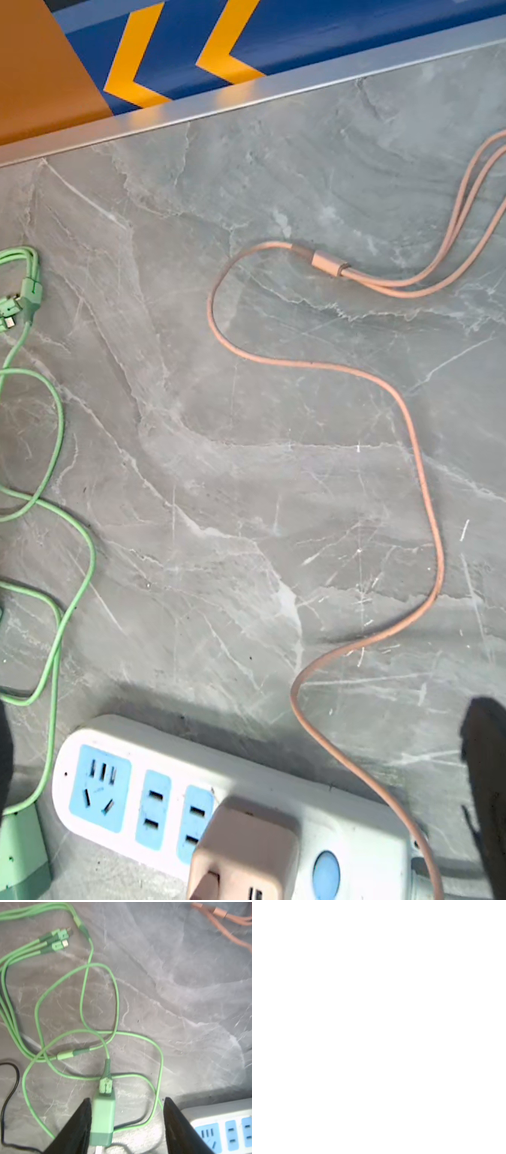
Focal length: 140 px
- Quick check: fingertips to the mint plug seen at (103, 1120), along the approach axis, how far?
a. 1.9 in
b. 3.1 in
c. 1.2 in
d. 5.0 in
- c
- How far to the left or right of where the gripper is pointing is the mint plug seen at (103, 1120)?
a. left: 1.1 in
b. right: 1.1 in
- a
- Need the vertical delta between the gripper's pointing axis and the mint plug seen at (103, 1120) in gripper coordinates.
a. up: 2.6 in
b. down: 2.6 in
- b
